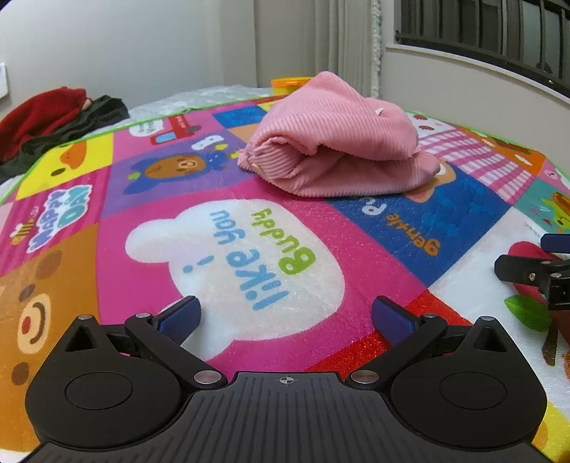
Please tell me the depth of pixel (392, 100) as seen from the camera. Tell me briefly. Measured from the camera, pixel (392, 100) is 133.1 cm away.
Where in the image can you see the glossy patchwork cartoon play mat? (228, 249)
